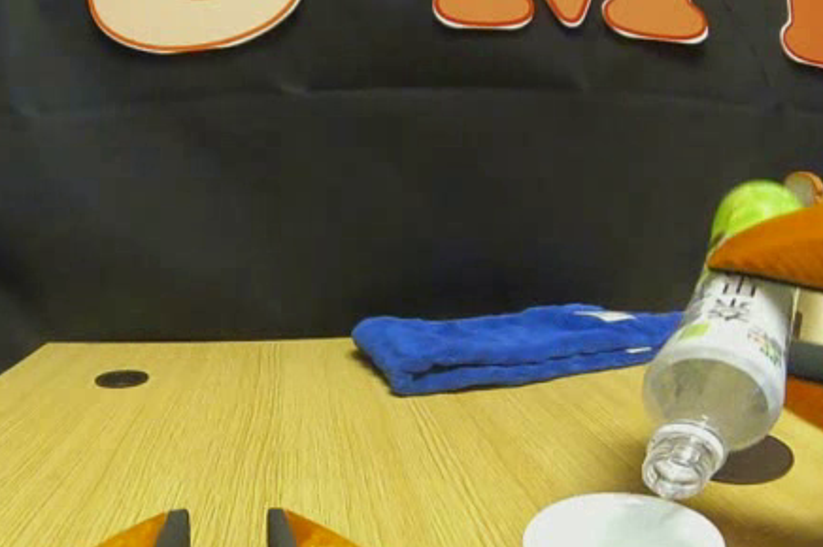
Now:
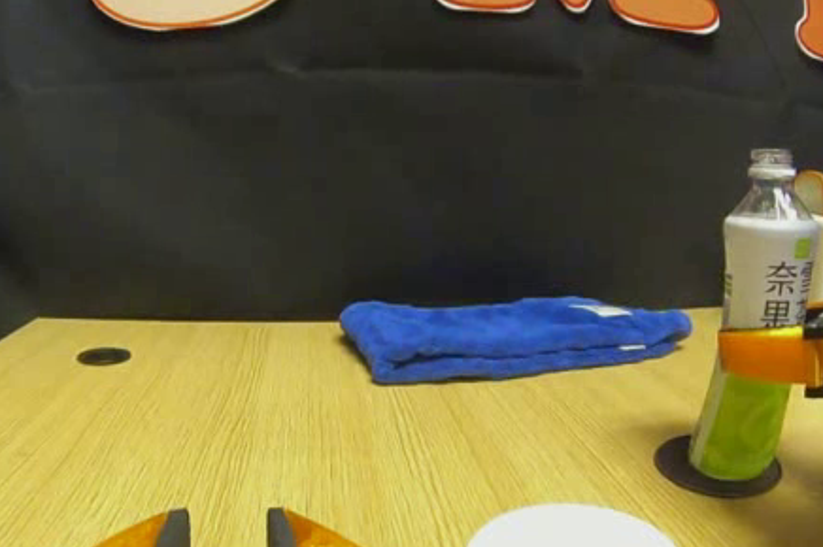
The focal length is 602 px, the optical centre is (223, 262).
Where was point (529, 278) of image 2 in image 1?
[532, 287]
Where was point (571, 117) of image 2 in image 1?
[569, 130]
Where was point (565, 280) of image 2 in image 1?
[567, 287]
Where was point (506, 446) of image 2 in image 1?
[529, 449]
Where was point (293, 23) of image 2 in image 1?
[298, 44]
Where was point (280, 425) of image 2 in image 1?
[306, 440]
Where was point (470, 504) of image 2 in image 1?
[505, 505]
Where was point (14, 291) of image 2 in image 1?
[23, 316]
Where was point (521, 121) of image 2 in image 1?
[522, 135]
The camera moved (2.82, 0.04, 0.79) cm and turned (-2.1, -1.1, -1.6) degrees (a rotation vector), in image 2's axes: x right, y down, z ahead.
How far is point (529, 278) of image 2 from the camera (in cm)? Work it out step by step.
In image 1: (532, 287)
Lens distortion: too large to triangulate
Estimated depth ~ 67.2 cm
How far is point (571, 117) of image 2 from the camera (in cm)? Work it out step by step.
In image 1: (569, 130)
Lens distortion: too large to triangulate
Estimated depth ~ 60.6 cm
